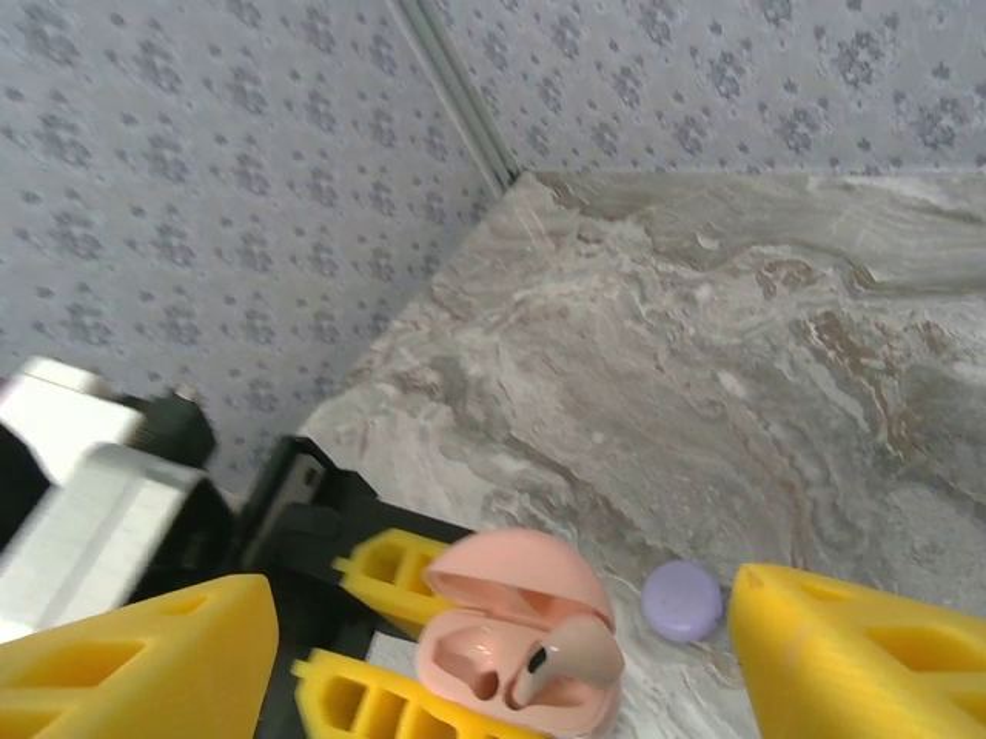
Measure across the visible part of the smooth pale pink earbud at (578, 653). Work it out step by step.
Real size ≈ 2.0 cm
Endpoints: (524, 666), (616, 645)
Apparent size = √((616 - 524)² + (666 - 645)²) = 94 px
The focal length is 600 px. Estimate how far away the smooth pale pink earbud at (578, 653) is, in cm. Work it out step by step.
Distance = focal length × real size / apparent size = 600 × 2.0 / 94 = 12.8 cm
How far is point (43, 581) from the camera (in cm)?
10.5
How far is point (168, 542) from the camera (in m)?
0.12
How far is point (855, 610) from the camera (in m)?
0.07
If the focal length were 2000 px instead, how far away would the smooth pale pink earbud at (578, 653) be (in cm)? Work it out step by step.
Distance = focal length × real size / apparent size = 2000 × 2.0 / 94 = 42.6 cm
